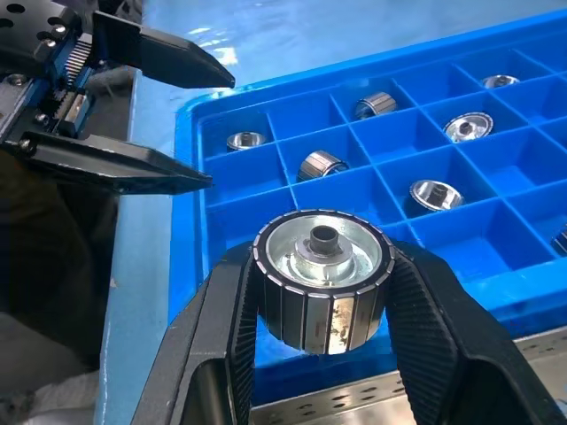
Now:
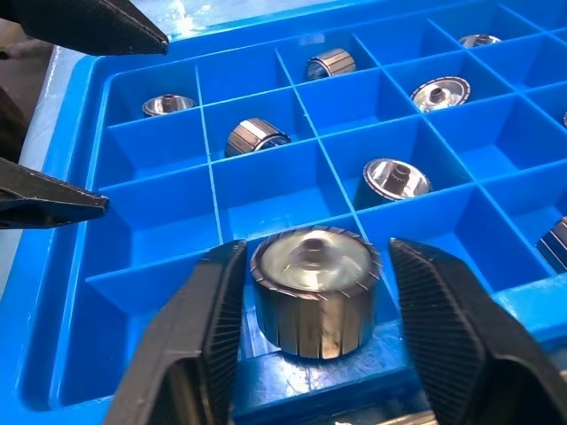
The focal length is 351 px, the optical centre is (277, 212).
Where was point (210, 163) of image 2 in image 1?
[290, 186]
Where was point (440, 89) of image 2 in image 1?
[468, 123]
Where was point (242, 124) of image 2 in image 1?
[311, 155]
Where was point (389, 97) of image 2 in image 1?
[426, 131]
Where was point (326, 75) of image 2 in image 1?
[373, 114]
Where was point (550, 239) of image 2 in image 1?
[561, 238]
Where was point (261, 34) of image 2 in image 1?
[319, 82]
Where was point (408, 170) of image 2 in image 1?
[446, 188]
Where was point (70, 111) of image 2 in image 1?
[183, 148]
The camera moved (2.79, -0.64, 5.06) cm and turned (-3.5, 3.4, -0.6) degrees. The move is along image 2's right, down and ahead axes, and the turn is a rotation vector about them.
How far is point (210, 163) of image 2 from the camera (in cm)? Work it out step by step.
Match in image 1: (290, 186)
Lens distortion: small
With the camera's turn undone = (290, 186) rotated by (3.5, -3.4, 0.6) degrees = (270, 164)
Shift in x = 270 - 210 = 60 px
Pixels from centre = 270 - 277 = -7 px
Depth = (focal length * move right - pixels from centre * move ahead) / shift = (351 * 2.79 - (-7) * 5.06) / 60 = (979.29 - (-35.42)) / 60 = 1014.71 / 60 = 16.9 cm
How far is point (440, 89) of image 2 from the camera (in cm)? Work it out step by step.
Match in image 1: (468, 123)
Lens distortion: small
With the camera's turn undone = (468, 123) rotated by (3.5, -3.4, 0.6) degrees = (446, 105)
Shift in y = 105 - 89 = 16 px
Pixels from centre = 105 - 212 = -107 px
Depth = (focal length * move down - pixels from centre * move ahead) / shift = (351 * (-0.64) - (-107) * 5.06) / 16 = (-224.64 - (-541.42)) / 16 = 316.78 / 16 = 19.8 cm
